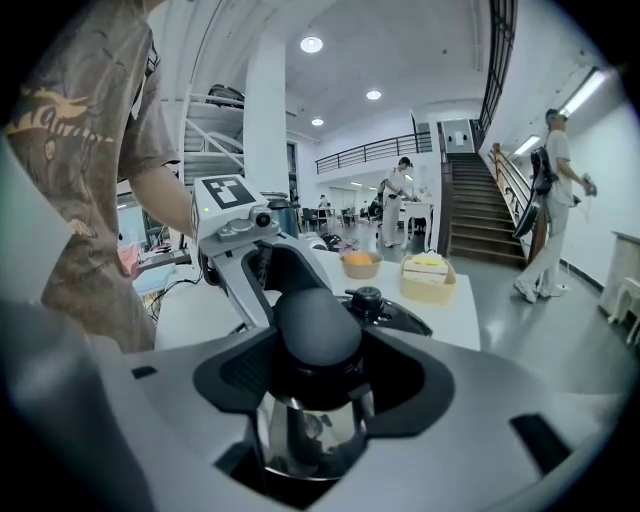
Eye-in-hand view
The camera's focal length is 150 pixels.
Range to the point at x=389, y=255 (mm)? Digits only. 2122
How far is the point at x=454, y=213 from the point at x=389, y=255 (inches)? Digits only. 65.9
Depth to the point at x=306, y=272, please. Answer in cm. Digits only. 16.8
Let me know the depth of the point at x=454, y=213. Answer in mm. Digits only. 2216
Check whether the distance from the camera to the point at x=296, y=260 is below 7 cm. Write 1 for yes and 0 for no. 0
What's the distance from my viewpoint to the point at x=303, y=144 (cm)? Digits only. 632.3
